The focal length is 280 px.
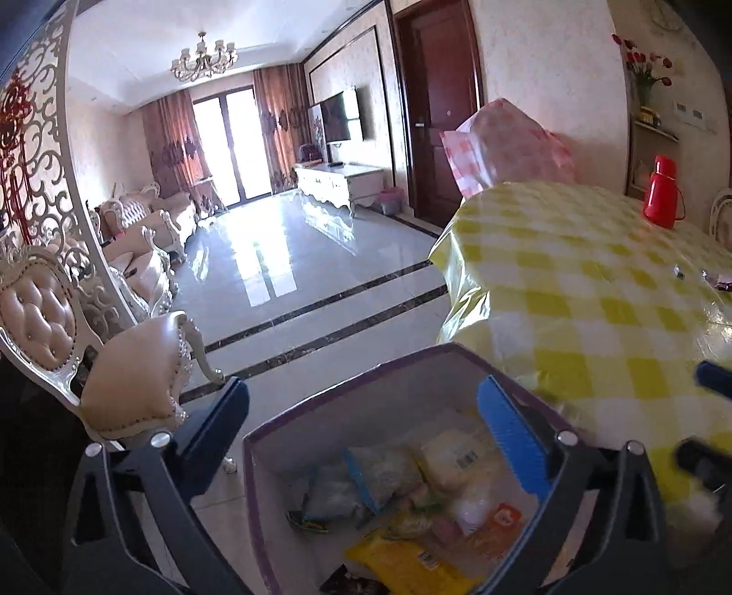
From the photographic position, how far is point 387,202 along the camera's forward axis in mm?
2997

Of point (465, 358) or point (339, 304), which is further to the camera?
point (339, 304)

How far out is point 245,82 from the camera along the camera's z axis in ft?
11.478

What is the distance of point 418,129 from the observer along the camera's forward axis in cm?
231.7

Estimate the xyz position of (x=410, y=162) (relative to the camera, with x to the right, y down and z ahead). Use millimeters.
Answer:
(447, -1391, 2572)

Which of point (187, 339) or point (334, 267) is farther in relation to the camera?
point (334, 267)

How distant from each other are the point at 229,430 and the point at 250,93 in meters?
5.487

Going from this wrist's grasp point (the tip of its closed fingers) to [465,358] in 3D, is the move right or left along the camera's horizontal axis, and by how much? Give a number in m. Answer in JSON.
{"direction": "right", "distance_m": 0.109}

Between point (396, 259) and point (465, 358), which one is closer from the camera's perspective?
point (465, 358)

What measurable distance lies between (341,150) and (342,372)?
11.608ft

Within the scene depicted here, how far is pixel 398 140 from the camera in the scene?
2.558 metres

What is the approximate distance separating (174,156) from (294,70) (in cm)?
260.3

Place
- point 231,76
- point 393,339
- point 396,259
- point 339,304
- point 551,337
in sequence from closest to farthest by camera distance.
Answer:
point 551,337 < point 393,339 < point 339,304 < point 396,259 < point 231,76

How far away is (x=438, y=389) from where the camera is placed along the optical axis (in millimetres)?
318

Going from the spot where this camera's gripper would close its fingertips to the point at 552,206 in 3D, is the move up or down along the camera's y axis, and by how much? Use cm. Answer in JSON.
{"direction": "up", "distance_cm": 29.4}

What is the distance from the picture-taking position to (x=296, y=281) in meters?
2.089

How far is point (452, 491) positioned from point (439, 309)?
144.6 cm

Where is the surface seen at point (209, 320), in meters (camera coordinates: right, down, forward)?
(-1.123, 0.137, 1.809)

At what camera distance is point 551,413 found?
0.193 meters

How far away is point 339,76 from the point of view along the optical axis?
2923mm

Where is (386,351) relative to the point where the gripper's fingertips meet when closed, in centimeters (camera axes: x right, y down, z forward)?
(10.4, 21.6, 126.7)

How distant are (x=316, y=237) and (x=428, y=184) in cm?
125.9

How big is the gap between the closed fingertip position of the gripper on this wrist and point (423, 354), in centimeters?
18.3

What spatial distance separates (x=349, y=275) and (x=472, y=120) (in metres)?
1.350

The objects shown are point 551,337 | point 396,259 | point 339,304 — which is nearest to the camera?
point 551,337

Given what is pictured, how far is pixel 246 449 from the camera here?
230mm

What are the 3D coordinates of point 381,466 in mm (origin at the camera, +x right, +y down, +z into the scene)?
(17, 173, 259)
